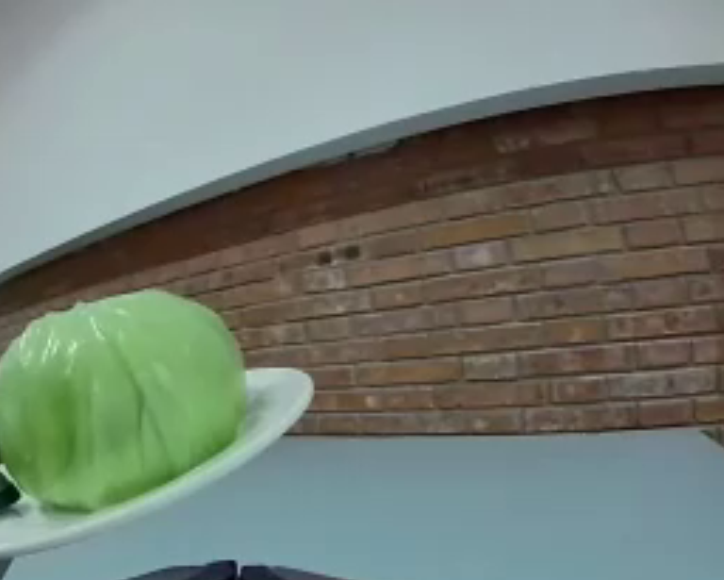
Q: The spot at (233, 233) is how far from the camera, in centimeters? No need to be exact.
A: 111
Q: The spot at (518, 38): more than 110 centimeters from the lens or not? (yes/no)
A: No
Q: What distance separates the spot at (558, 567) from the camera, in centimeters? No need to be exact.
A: 39
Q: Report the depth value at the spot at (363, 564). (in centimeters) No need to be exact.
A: 43
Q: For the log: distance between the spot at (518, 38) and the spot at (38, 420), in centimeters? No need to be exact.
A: 97
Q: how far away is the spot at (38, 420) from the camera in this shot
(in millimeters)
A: 94
